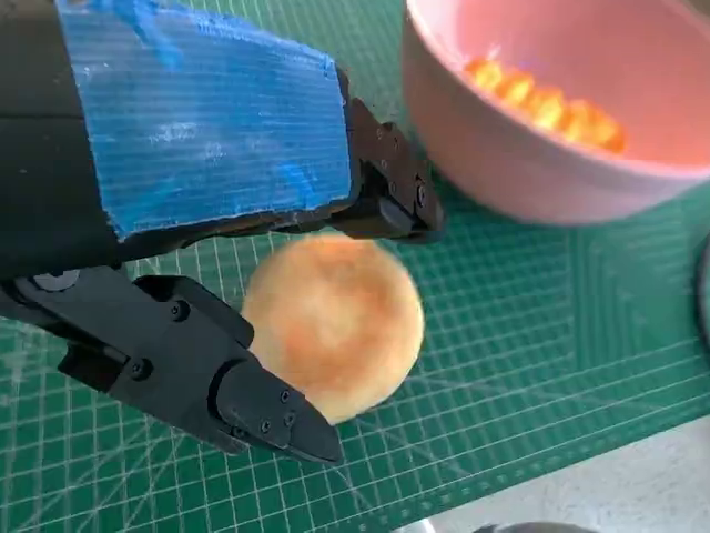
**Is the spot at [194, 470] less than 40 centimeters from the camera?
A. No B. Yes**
B. Yes

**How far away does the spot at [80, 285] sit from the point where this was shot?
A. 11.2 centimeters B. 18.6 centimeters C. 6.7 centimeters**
C. 6.7 centimeters

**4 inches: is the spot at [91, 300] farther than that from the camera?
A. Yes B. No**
B. No

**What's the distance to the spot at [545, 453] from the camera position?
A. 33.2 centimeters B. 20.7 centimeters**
B. 20.7 centimeters

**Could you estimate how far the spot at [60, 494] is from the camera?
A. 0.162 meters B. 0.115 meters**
A. 0.162 meters

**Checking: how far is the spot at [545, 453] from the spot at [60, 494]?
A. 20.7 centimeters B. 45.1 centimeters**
A. 20.7 centimeters

